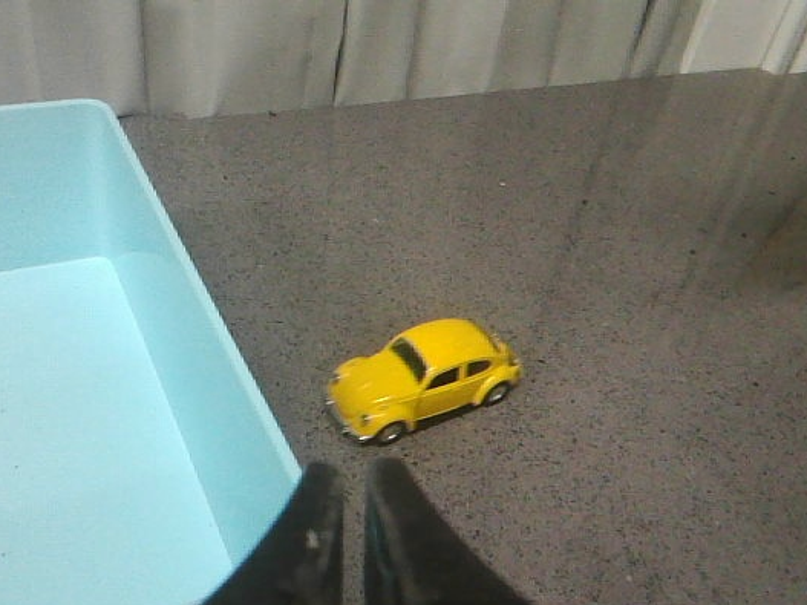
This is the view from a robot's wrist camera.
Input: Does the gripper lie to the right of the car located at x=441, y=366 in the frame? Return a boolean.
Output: false
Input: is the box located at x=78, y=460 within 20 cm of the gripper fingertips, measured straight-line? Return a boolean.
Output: false
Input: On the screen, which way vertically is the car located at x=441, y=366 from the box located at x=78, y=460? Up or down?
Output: up
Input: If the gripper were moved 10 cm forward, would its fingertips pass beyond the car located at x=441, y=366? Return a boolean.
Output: false
